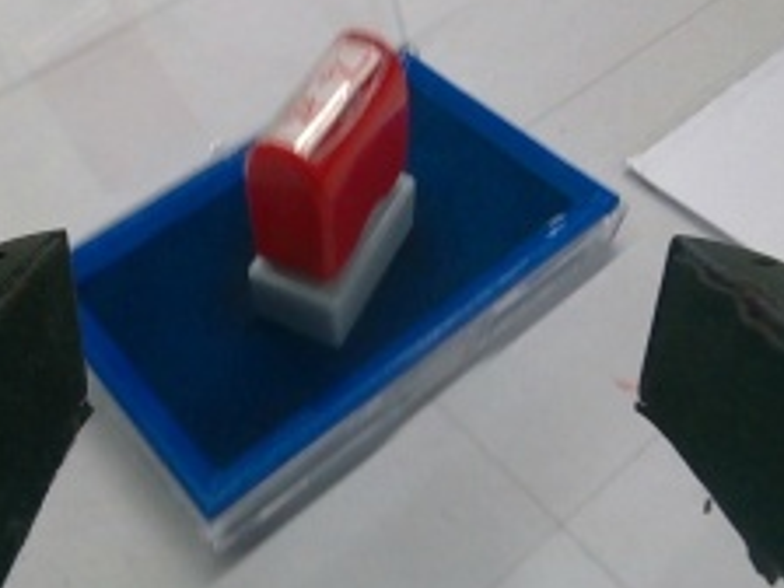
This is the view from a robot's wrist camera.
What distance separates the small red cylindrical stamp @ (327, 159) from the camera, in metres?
0.155 metres from the camera.
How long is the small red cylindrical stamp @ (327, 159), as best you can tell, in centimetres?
About 5.5 centimetres.
